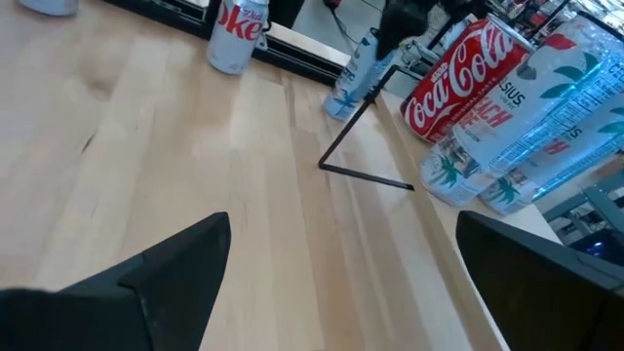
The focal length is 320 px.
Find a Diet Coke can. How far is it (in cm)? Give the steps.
Position in the image: (230, 58)
Edges: (214, 26), (257, 40)
Apparent span = √((257 - 214)² + (40 - 26)²) = 45 px
True span ≈ 6.3 cm
Depth = focal length × true span / apparent span = 320 × 6.3 / 45 = 44.8 cm
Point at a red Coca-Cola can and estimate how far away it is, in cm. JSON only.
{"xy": [490, 49], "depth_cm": 27.0}
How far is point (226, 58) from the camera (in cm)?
47.9
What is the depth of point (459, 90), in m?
0.291
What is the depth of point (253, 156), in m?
0.416
